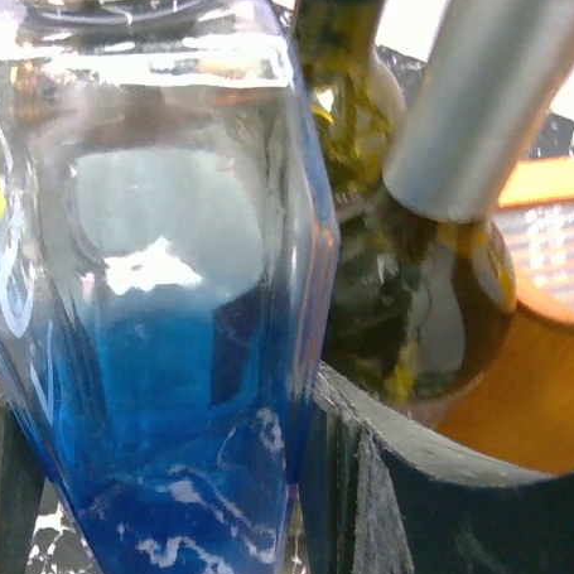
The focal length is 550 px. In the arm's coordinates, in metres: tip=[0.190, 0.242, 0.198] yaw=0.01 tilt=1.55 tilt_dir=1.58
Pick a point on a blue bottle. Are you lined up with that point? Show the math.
Blue bottle: at (92, 125)
Spot straight below the gripper: (177, 369)
Error right in the image ≈ -0.009 m
Error up in the image ≈ -0.018 m, after correcting for the viewing angle (in raw pixels, the point is above the landing spot)
Image right, in the arm's axes = (cos(yaw), sin(yaw)) = (cos(0.01), sin(0.01)) = (1.000, 0.010)
Image up, in the arm's axes = (-sin(yaw), cos(yaw)) = (-0.010, 1.000)
Move = error right * image right + error up * image up = -0.009 * (1.000, 0.010) + (-0.018) * (-0.010, 1.000) = (-0.009, -0.018) m
Target = tip + move = (0.190, 0.242) + (-0.009, -0.018) = (0.181, 0.224) m
Length of the move = sqrt((-0.009)^2 + (-0.018)^2) = 0.02012 m
Lined up (within 0.02 m)? 0.02012 >= 0.02, so no
